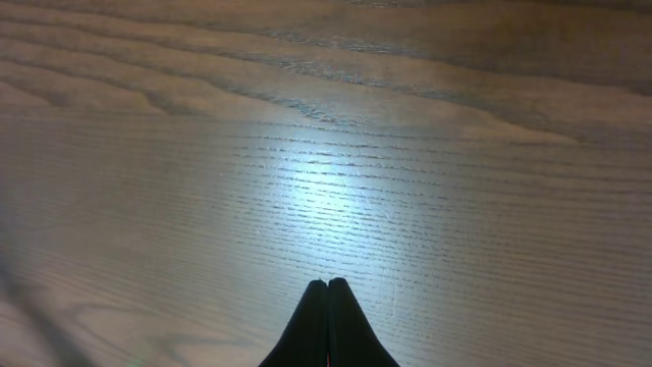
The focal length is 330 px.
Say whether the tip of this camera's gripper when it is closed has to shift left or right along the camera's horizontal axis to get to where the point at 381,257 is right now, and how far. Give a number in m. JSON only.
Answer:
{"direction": "right", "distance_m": 0.033}

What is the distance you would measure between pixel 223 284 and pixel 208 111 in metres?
0.13

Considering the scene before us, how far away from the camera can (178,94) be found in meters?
0.18

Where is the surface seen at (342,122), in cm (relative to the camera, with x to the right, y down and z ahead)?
(0.9, -2.8, 15.9)

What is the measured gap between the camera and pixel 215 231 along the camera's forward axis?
0.22 metres

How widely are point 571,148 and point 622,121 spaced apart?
0.02 meters

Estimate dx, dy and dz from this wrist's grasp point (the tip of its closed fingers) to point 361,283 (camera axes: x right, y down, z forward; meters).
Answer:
(0.023, 0.026, 0.104)

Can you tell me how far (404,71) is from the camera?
0.14 metres

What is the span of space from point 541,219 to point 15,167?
1.147ft

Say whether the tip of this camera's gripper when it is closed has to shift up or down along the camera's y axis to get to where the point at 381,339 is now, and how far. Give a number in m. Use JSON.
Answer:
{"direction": "down", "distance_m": 0.068}

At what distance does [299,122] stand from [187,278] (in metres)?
0.16

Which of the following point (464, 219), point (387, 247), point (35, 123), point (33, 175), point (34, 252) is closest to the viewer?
point (464, 219)

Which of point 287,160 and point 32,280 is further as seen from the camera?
point 32,280

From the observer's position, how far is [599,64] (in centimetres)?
12.0

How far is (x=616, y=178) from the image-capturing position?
0.441 feet

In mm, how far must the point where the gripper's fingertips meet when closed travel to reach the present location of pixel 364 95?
94

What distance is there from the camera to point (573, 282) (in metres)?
0.16

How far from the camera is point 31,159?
0.787ft

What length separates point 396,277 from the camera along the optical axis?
189 millimetres

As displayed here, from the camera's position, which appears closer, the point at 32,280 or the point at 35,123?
the point at 35,123

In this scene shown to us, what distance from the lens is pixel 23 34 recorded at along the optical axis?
0.630ft

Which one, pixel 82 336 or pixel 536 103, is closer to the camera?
pixel 536 103

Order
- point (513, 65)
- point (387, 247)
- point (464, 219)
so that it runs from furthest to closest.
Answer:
point (387, 247) → point (464, 219) → point (513, 65)

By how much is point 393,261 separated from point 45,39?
0.776ft

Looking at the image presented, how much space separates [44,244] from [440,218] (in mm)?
327

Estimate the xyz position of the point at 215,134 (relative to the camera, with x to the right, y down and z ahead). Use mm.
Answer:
(-59, -26, 183)

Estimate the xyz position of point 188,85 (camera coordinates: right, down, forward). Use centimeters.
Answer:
(-7.1, -5.1, 17.4)
